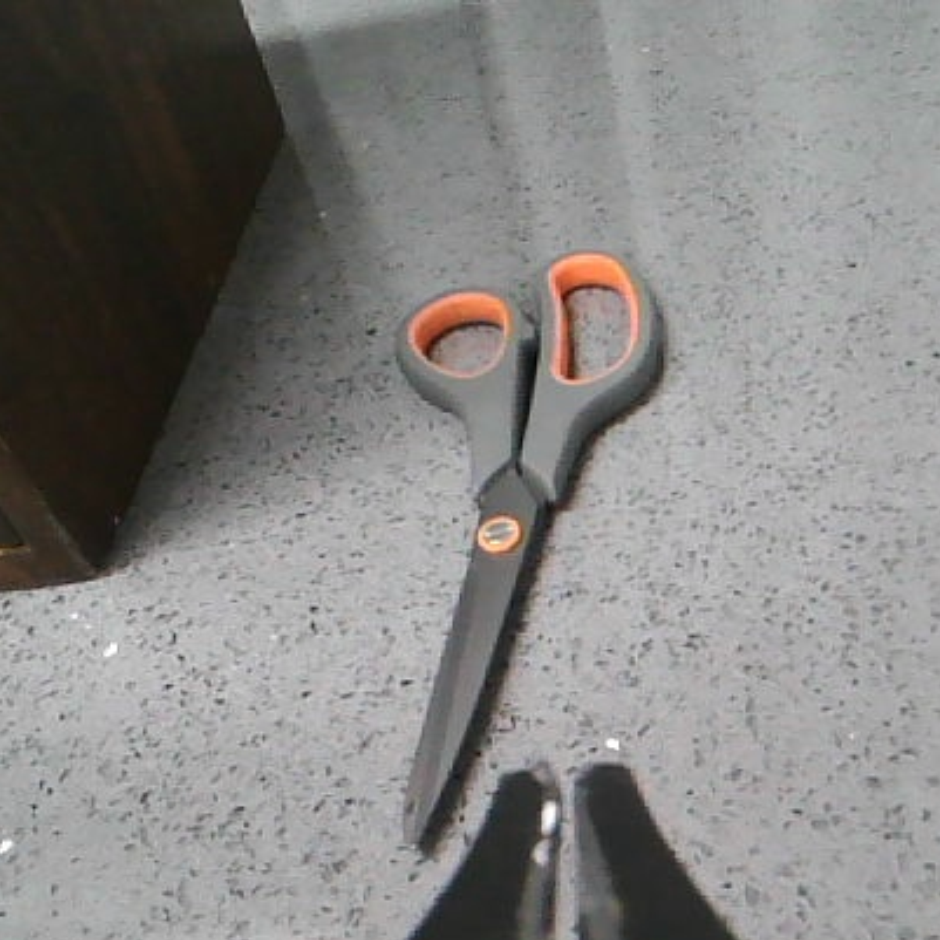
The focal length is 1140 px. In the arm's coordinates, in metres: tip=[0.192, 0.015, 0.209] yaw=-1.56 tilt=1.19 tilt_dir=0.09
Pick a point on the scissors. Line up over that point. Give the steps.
Scissors: at (509, 470)
Going straight down, the gripper lands: below the image
Error right in the image ~ -0.030 m
Error up in the image ~ 0.164 m
Image right, in the arm's axes = (cos(yaw), sin(yaw)) = (cos(-1.56), sin(-1.56)) = (0.011, -1.000)
Image up, in the arm's axes = (-sin(yaw), cos(yaw)) = (1.000, 0.011)
Move = error right * image right + error up * image up = -0.030 * (0.011, -1.000) + 0.164 * (1.000, 0.011) = (0.164, 0.032) m
New position = tip + move = (0.192, 0.015) + (0.164, 0.032) = (0.356, 0.047) m
Distance to move = sqrt(0.164**2 + 0.032**2) = 0.167 m
Lined up to begin with (within 0.02 m)? 0.167 >= 0.02, so no
